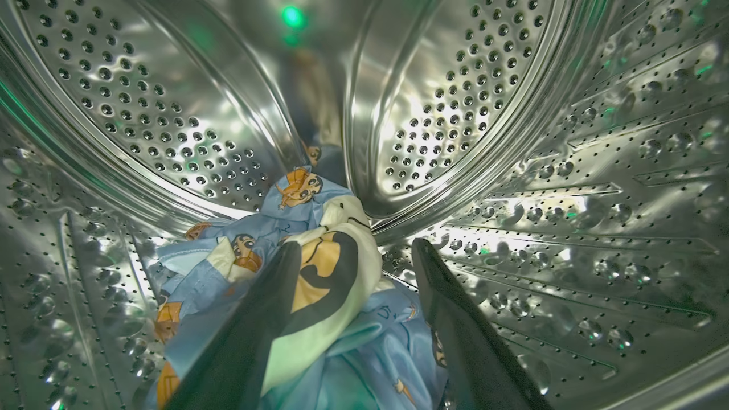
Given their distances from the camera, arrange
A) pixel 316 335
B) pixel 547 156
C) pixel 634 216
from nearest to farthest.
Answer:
pixel 316 335, pixel 634 216, pixel 547 156

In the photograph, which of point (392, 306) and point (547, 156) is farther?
point (547, 156)

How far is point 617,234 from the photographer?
7.61 inches

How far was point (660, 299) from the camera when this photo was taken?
159 mm

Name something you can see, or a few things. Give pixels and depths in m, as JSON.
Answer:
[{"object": "clothes", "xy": [319, 267], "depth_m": 0.167}]

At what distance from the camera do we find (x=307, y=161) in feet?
0.927

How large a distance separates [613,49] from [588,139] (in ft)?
0.237

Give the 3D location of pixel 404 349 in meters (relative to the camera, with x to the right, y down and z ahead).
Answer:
(0.022, 0.079, 0.144)

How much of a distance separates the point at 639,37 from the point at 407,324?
260mm

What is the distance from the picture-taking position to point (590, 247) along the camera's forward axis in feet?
0.675

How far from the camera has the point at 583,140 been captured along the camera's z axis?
22.5 cm

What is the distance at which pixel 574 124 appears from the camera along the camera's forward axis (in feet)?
0.769

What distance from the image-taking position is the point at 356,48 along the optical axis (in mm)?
231

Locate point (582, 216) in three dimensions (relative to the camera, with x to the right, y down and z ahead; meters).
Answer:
(0.173, 0.015, 0.216)

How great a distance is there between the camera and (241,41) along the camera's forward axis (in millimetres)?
217

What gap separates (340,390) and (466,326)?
8.8 cm

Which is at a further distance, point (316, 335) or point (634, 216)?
point (634, 216)

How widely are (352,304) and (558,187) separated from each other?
204 millimetres
